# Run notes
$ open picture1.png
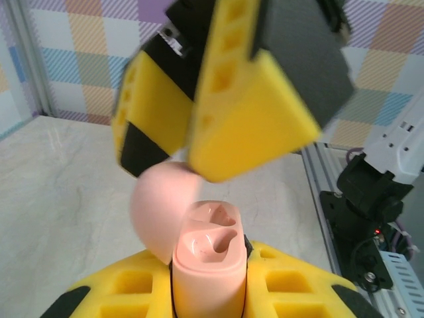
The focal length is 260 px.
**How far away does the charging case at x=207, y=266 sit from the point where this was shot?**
6.2 cm

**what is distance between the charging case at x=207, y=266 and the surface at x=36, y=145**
66.1 cm

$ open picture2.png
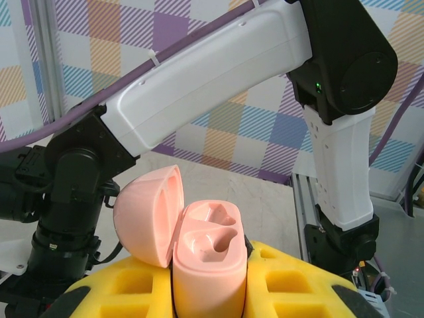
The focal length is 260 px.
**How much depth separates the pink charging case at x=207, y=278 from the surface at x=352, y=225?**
30.2 cm

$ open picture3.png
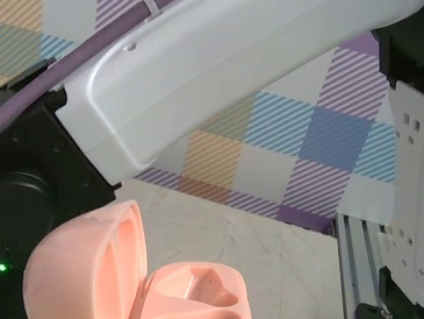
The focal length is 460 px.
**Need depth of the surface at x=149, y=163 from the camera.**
21.9 cm

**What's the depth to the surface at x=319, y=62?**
66.4 cm

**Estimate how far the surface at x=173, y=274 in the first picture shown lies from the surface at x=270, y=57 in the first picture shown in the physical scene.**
6.1 cm

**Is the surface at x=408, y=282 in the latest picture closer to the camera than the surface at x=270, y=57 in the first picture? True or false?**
False

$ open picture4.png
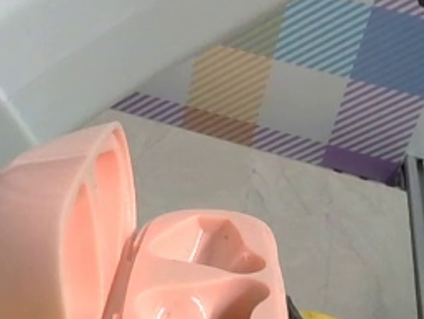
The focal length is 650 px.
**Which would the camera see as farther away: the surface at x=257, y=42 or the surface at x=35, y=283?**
The surface at x=257, y=42

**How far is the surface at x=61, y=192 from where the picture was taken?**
7.5 cm

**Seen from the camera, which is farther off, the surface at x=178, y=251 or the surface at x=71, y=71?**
The surface at x=71, y=71

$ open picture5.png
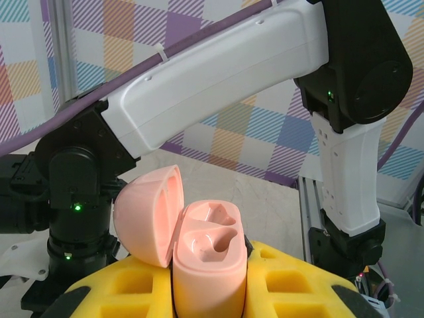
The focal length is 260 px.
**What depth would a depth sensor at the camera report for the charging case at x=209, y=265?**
6.3 cm

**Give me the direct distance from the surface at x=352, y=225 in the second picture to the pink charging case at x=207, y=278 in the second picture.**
37.0 cm

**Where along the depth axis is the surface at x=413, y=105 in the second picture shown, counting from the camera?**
60.4 cm

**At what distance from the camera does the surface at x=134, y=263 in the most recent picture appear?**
7.2 cm

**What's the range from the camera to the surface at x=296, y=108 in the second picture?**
66.3 cm

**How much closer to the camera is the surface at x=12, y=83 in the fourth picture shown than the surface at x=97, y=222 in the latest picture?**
7.3 cm

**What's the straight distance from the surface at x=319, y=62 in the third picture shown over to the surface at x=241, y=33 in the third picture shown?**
48.7 cm

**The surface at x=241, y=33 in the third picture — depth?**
20.5 cm

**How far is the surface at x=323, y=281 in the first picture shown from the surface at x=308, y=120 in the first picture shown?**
4.4 cm

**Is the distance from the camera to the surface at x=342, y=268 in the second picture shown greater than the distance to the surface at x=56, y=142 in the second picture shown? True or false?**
True

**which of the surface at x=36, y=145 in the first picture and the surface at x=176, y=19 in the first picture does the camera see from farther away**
The surface at x=36, y=145 in the first picture

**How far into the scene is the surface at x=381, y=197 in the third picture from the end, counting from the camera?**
73.1 cm

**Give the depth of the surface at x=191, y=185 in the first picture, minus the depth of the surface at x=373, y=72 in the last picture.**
-13.3 cm

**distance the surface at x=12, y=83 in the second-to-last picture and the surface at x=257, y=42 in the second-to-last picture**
57.6 cm

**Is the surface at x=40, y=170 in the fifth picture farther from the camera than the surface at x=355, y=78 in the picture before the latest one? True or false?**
False

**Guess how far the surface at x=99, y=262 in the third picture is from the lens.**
6.7 cm

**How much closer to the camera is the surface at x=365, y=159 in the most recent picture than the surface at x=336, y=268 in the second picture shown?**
13.6 cm

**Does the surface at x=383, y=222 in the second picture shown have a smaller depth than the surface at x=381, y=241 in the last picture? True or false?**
False

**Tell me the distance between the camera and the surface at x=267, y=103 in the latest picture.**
67.7 cm

